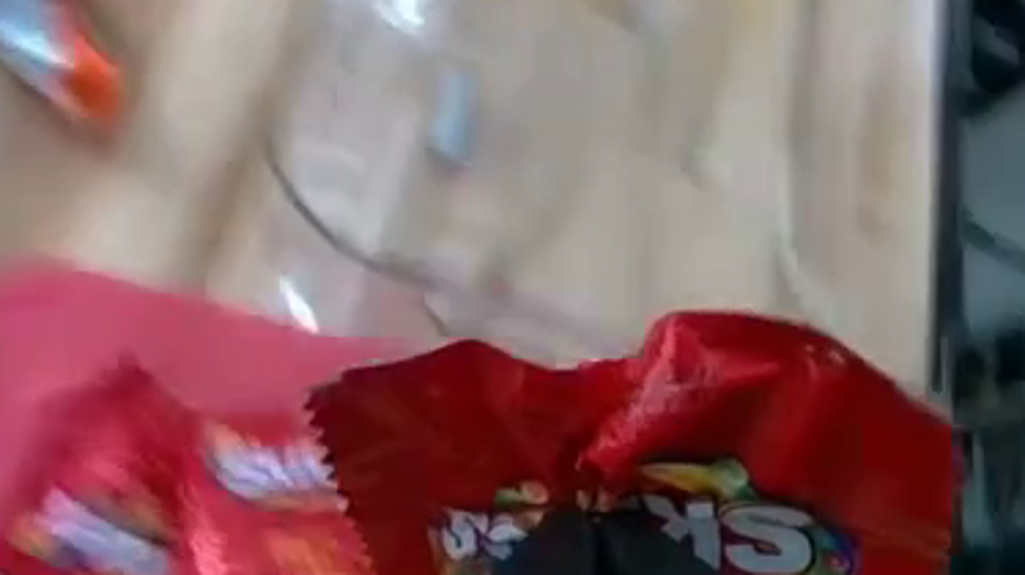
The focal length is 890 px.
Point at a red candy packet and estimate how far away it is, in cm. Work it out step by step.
Position in the image: (746, 433)
Endpoints: (336, 473), (955, 508)
Size in the image = sqrt((955 - 336)^2 + (508 - 473)^2) = 620 px
Real size: about 8.0 cm
Depth = focal length * real size / size in the image = 890 * 8.0 / 620 = 11.5 cm
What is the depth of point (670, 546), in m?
0.091
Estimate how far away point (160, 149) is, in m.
0.309
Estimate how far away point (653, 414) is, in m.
0.104
